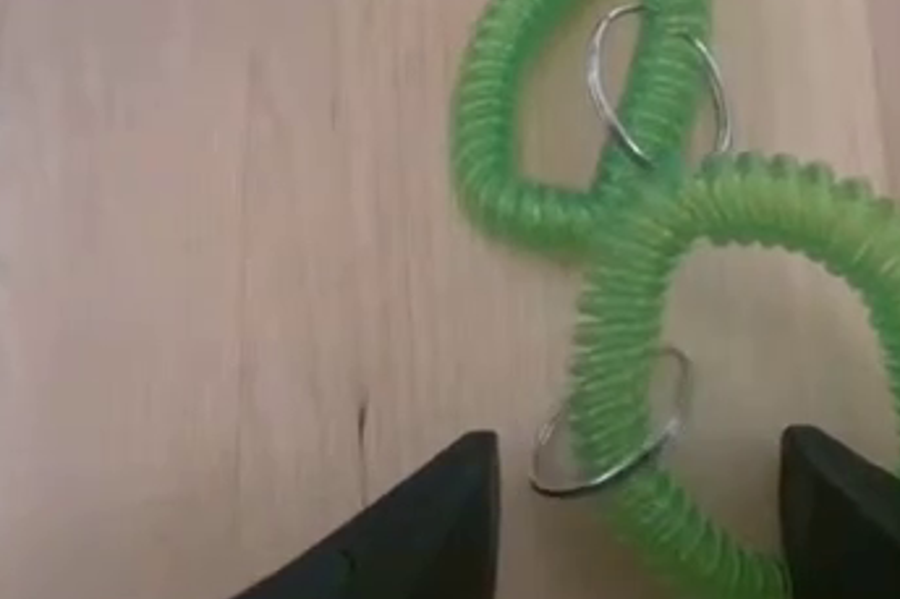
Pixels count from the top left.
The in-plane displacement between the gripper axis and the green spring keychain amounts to 0.002m left and 0.035m up.
